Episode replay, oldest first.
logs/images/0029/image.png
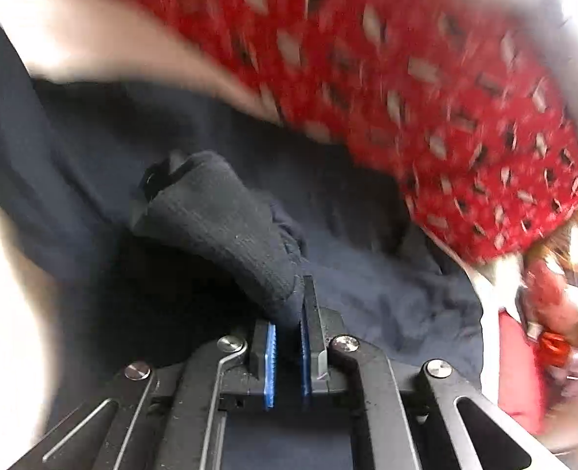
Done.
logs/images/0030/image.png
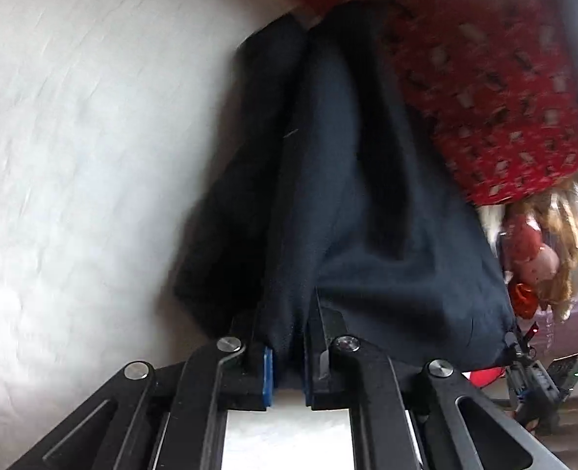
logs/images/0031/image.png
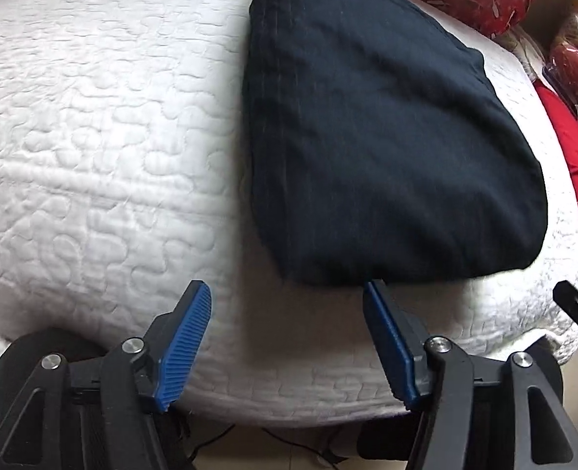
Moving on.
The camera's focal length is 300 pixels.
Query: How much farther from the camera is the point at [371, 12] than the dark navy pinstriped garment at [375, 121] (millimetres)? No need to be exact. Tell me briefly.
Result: Approximately 35 mm.
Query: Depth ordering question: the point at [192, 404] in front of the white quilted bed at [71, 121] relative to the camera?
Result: no
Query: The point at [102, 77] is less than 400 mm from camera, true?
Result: yes
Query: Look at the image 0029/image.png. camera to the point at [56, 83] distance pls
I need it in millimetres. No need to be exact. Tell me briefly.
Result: Depth: 142 mm.
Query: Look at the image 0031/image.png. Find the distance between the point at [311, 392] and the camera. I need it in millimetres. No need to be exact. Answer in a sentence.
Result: I'd estimate 210 mm.
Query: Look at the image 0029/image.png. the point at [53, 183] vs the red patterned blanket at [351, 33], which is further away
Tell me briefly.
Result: Probably the red patterned blanket at [351, 33].
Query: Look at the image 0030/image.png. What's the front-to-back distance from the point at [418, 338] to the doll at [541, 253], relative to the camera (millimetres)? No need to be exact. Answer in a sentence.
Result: My estimate is 476 mm.
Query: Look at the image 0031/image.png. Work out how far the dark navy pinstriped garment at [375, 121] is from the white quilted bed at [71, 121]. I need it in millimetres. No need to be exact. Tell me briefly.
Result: Approximately 201 mm.
